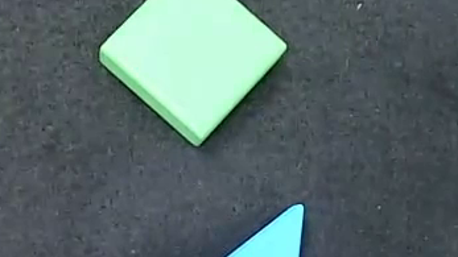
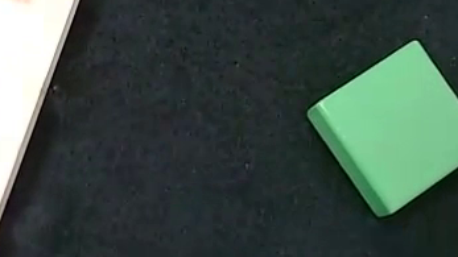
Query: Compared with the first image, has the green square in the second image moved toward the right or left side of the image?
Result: right
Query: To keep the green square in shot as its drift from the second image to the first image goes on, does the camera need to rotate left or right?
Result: left
